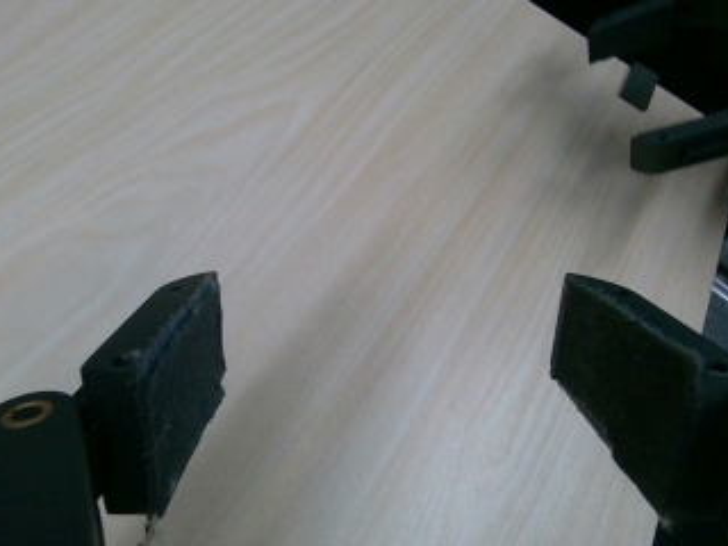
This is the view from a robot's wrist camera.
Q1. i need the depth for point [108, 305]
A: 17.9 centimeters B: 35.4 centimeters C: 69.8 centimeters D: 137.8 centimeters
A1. A

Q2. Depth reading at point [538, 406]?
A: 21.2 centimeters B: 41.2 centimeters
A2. A

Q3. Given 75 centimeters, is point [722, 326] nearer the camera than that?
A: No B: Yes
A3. A

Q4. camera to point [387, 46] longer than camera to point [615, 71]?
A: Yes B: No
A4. B

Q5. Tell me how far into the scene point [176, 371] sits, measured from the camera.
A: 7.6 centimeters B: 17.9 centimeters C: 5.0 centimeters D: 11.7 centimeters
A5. A

